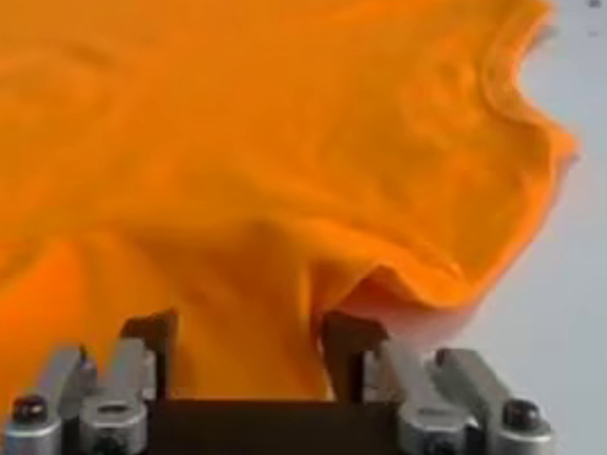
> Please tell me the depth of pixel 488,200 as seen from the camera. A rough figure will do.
30 cm
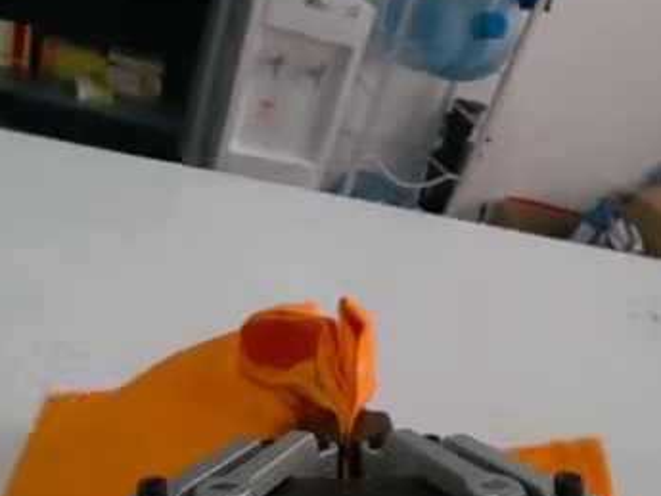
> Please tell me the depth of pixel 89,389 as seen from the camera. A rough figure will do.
35 cm
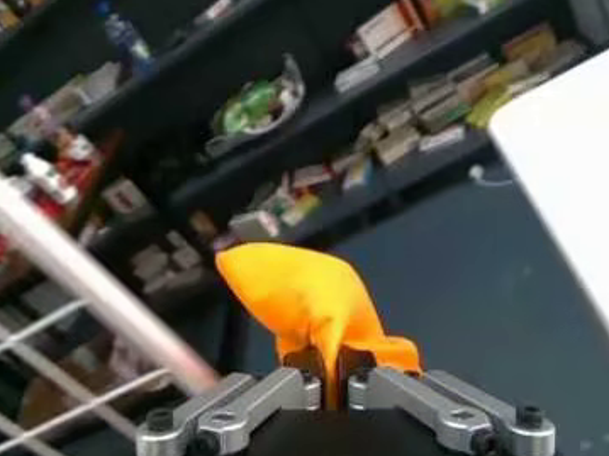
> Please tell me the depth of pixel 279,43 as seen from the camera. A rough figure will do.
178 cm
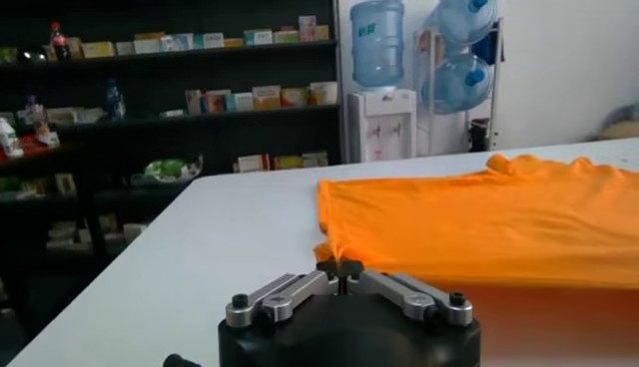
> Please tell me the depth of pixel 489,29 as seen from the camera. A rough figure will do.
155 cm
